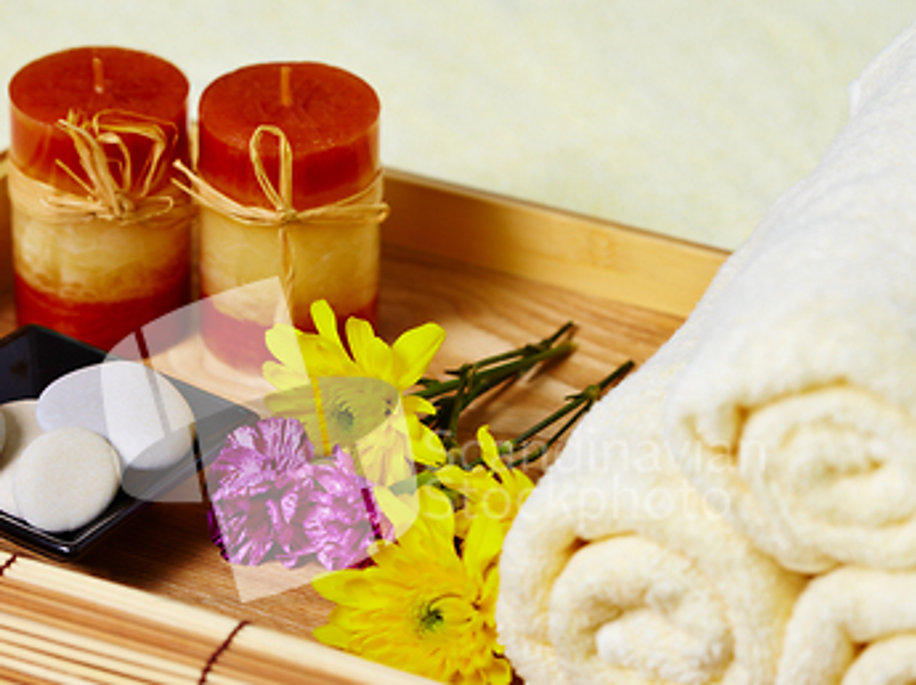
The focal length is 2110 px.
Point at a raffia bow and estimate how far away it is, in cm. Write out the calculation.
Position in the image: (282, 200)
Opposite edges: (176, 181), (386, 219)
Apparent span = √((386 − 176)² + (219 − 181)²) = 213 px
True span ≈ 7.0 cm
Distance = focal length × true span ÷ apparent span = 2110 × 7.0 ÷ 213 = 69.3 cm
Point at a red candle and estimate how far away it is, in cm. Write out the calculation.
Position in the image: (314, 184)
Opposite edges: (261, 362), (301, 65)
Apparent span = √((301 − 261)² + (362 − 65)²) = 300 px
True span ≈ 10.0 cm
Distance = focal length × true span ÷ apparent span = 2110 × 10.0 ÷ 300 = 70.3 cm
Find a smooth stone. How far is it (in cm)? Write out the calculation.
Position in the image: (123, 412)
Opposite edges: (46, 388), (192, 436)
Apparent span = √((192 − 46)² + (436 − 388)²) = 154 px
True span ≈ 4.8 cm
Distance = focal length × true span ÷ apparent span = 2110 × 4.8 ÷ 154 = 65.8 cm
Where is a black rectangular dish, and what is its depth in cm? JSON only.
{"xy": [27, 380], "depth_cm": 69.8}
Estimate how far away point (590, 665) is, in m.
0.583
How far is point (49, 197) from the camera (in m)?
0.701
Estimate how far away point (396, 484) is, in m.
0.633
